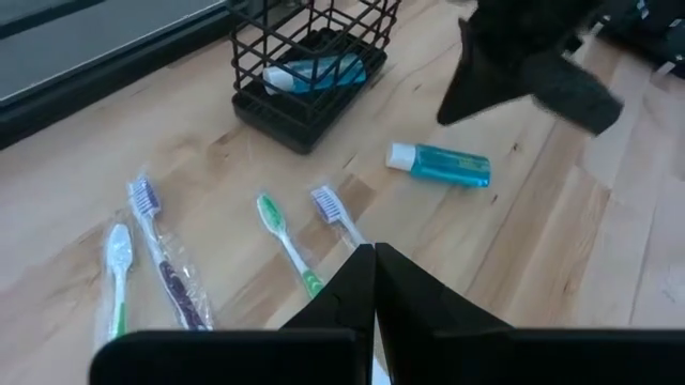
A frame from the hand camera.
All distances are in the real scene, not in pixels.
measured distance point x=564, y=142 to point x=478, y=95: 0.162 m.
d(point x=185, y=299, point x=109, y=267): 0.052 m.
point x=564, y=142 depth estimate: 0.362 m.
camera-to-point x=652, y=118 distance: 0.415 m.
